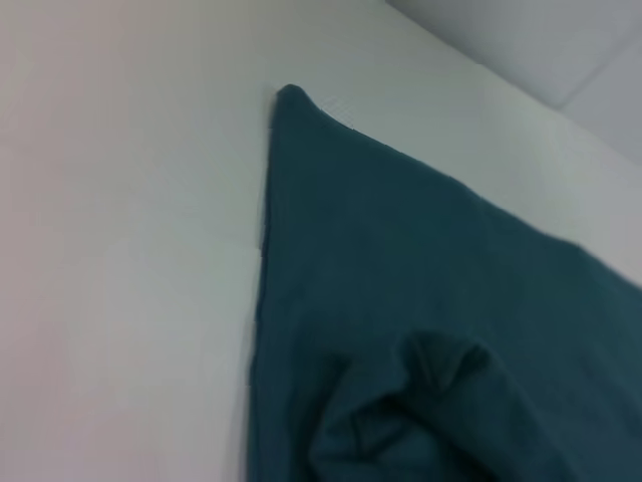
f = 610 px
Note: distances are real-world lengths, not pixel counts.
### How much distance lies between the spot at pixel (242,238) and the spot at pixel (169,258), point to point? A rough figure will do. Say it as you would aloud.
fifty millimetres

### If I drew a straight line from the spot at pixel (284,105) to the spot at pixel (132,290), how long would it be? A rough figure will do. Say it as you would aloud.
two hundred twenty-five millimetres

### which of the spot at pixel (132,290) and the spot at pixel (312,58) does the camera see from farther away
the spot at pixel (312,58)

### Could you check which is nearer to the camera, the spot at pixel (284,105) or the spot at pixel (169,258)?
the spot at pixel (169,258)

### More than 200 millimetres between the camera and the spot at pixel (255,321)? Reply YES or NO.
YES

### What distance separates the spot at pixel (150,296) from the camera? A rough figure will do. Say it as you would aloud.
two hundred seventy-five millimetres

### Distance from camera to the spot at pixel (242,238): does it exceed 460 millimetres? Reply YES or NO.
NO

